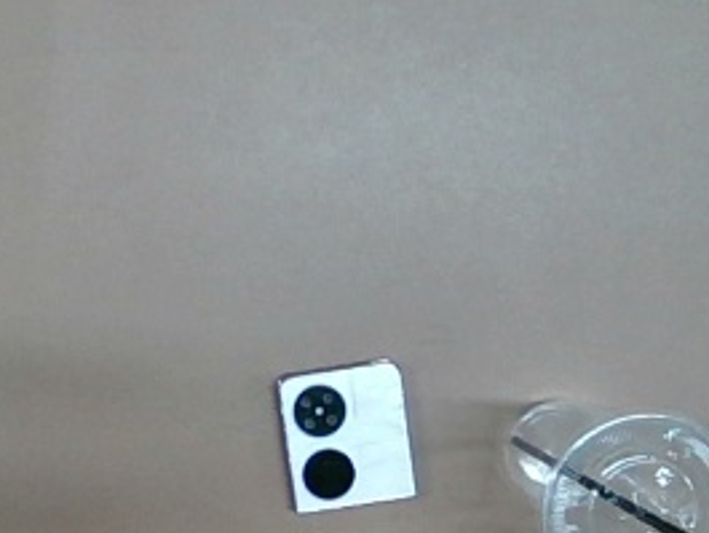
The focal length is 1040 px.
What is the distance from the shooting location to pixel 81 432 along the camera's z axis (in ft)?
2.064

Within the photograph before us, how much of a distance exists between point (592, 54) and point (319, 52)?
163mm

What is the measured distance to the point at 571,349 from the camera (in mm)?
664

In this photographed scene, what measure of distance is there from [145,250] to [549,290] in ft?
0.819

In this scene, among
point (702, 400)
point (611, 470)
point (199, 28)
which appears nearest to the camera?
point (611, 470)

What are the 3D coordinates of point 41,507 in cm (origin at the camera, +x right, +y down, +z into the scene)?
(-19.8, 15.2, 62.8)

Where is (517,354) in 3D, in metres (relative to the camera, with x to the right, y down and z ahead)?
(0.099, 0.056, 0.660)

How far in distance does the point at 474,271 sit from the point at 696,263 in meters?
0.136

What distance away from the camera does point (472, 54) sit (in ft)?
2.125

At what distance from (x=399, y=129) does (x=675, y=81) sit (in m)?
0.167

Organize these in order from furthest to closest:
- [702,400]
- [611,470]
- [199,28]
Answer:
1. [702,400]
2. [199,28]
3. [611,470]

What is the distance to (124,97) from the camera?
0.623m

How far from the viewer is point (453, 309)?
2.146ft

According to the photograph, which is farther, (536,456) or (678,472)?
(536,456)

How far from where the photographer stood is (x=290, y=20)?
63.3 cm

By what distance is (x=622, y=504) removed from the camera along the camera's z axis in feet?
1.784

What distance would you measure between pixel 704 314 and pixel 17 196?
0.429 meters

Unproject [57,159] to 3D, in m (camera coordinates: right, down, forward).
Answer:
(-0.181, -0.066, 0.620)

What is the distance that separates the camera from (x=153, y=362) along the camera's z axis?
633 mm

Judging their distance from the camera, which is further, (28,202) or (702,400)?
(702,400)

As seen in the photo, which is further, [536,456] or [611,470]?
[536,456]

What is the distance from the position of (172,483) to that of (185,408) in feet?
0.160

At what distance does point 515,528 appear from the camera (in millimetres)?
665
